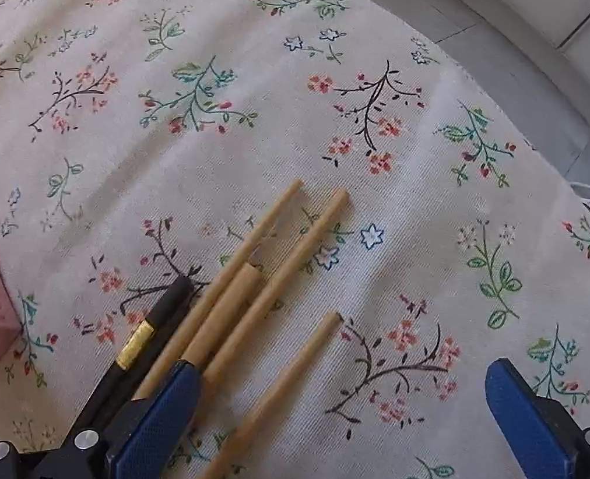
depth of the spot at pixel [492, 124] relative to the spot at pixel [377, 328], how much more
Something like 21mm.

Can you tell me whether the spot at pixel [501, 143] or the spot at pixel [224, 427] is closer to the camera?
The spot at pixel [224, 427] sits closer.

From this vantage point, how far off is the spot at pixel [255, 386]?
Around 119mm.

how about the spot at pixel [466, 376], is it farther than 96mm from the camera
Yes

